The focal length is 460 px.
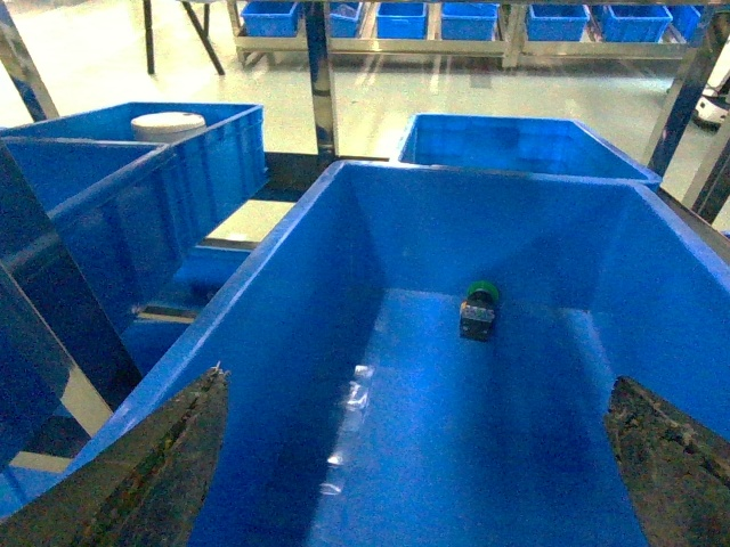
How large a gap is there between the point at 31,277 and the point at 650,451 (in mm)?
310

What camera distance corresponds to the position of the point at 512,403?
45.1cm

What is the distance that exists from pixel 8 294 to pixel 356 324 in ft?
1.162

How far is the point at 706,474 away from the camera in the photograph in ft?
0.239

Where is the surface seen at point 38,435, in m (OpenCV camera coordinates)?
(-0.309, 0.139, 0.414)

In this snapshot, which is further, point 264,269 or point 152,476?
point 264,269

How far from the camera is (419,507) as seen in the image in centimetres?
36.0

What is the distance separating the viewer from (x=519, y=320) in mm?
560

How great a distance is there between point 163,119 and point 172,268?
45.0 centimetres

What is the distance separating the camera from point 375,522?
348mm

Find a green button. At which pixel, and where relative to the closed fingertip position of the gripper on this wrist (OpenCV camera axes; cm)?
(479, 309), offset (11.4, 0.6, 43.5)

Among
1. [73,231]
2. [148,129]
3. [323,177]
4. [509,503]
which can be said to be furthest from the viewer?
[148,129]

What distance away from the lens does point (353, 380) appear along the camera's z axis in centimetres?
47.7

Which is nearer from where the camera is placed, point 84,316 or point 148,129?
point 84,316

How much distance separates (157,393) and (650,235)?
44.7 cm

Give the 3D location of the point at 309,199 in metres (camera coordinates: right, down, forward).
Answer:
(-0.064, -0.084, 0.448)

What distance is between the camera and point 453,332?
1.783 ft

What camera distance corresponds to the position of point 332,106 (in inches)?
36.13
